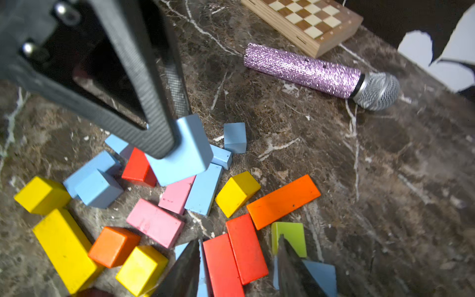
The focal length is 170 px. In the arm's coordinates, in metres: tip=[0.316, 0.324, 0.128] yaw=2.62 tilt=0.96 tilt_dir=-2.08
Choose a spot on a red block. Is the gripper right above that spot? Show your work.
Red block: pixel (251, 264)
Spot straight below the gripper: (237, 248)
Error right in the image ~ 0.015 m
Error up in the image ~ -0.013 m
Image right, in the arm's axes = (cos(yaw), sin(yaw)) = (cos(2.62), sin(2.62)) = (-0.867, 0.498)
Image up, in the arm's axes = (-sin(yaw), cos(yaw)) = (-0.498, -0.867)
Move = error right * image right + error up * image up = 0.015 * (-0.867, 0.498) + (-0.013) * (-0.498, -0.867) = (-0.007, 0.019) m
Goal = tip + move = (0.316, 0.324) + (-0.007, 0.019) = (0.309, 0.343) m
Length of the move = sqrt((-0.007)**2 + 0.019**2) = 0.02025 m
Lined up (within 0.02 m)? 0.02025 >= 0.02, so no
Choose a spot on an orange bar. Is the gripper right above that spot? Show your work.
Orange bar: pixel (297, 193)
Spot straight below the gripper: (237, 248)
Error right in the image ~ 0.074 m
Error up in the image ~ 0.056 m
Image right, in the arm's axes = (cos(yaw), sin(yaw)) = (cos(2.62), sin(2.62)) = (-0.867, 0.498)
Image up, in the arm's axes = (-sin(yaw), cos(yaw)) = (-0.498, -0.867)
Move = error right * image right + error up * image up = 0.074 * (-0.867, 0.498) + 0.056 * (-0.498, -0.867) = (-0.092, -0.012) m
Goal = tip + move = (0.316, 0.324) + (-0.092, -0.012) = (0.224, 0.312) m
Length of the move = sqrt((-0.092)**2 + (-0.012)**2) = 0.093 m
Lined up (within 0.02 m)? 0.093 >= 0.02, so no
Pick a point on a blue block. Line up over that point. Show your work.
Blue block: pixel (200, 199)
Spot straight below the gripper: (237, 248)
Error right in the image ~ -0.045 m
Error up in the image ~ 0.048 m
Image right, in the arm's axes = (cos(yaw), sin(yaw)) = (cos(2.62), sin(2.62)) = (-0.867, 0.498)
Image up, in the arm's axes = (-sin(yaw), cos(yaw)) = (-0.498, -0.867)
Move = error right * image right + error up * image up = -0.045 * (-0.867, 0.498) + 0.048 * (-0.498, -0.867) = (0.015, -0.064) m
Goal = tip + move = (0.316, 0.324) + (0.015, -0.064) = (0.331, 0.260) m
Length of the move = sqrt(0.015**2 + (-0.064)**2) = 0.066 m
Lined up before the move (within 0.02 m)? 0.066 >= 0.02, so no
